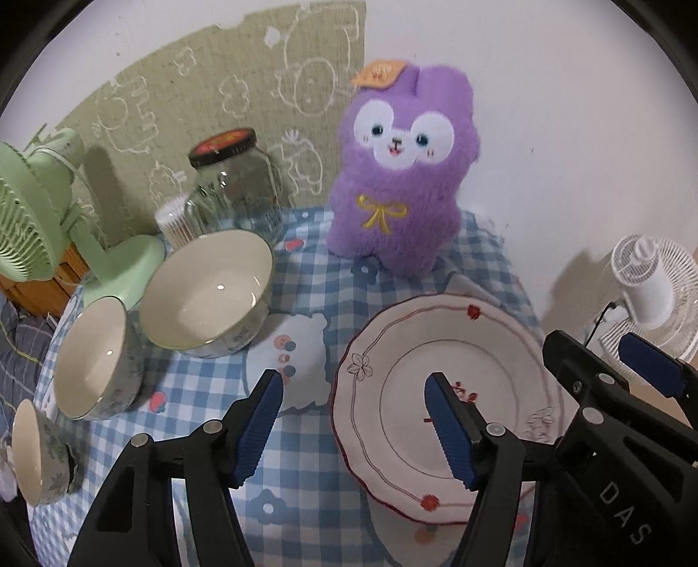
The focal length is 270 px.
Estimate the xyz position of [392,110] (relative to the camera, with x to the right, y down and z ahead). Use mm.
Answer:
(36, -168, 186)

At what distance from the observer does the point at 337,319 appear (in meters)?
0.240

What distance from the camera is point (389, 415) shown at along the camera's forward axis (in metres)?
0.186

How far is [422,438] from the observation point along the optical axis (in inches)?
6.96

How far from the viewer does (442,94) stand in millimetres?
175

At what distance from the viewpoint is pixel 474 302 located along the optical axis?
0.695ft

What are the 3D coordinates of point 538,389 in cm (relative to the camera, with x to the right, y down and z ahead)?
(14.9, 6.7, 16.8)

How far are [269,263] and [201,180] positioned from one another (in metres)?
0.125

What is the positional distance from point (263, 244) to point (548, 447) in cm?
22.7

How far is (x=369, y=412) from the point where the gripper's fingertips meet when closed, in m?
0.062

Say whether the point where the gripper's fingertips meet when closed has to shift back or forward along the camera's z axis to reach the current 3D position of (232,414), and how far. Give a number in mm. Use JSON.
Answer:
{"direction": "back", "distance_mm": 49}

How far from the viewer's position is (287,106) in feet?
0.763

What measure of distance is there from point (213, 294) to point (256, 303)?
9.0 cm

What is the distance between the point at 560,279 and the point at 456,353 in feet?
1.542

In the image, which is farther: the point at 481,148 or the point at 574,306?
the point at 574,306

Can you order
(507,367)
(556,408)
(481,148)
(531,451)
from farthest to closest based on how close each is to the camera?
(481,148), (507,367), (556,408), (531,451)

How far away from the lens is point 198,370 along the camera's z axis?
215 mm

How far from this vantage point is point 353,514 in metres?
0.145

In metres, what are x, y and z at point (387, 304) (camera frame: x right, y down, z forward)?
(0.033, 0.000, 0.249)

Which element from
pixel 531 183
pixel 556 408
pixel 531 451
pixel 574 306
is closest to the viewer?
pixel 531 451

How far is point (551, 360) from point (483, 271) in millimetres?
197

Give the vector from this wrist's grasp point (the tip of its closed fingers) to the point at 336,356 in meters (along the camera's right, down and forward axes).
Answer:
(-0.013, 0.008, 0.087)

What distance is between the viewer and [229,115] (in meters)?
0.232

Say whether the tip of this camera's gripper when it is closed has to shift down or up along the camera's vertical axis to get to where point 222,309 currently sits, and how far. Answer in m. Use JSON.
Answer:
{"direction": "up", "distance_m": 0.031}

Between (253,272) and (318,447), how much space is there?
6.03 inches

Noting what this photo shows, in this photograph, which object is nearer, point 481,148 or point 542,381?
point 542,381

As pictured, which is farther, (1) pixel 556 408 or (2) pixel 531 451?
(1) pixel 556 408
